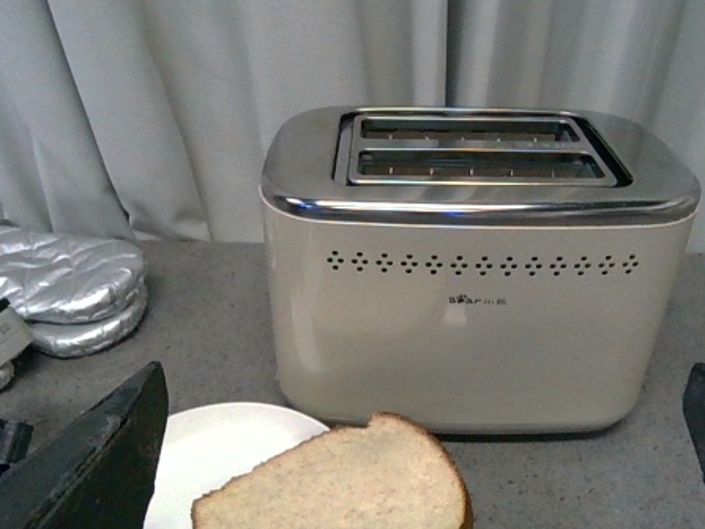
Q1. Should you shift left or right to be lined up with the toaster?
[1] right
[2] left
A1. [1]

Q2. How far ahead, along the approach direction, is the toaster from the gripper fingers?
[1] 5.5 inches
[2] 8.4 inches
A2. [2]

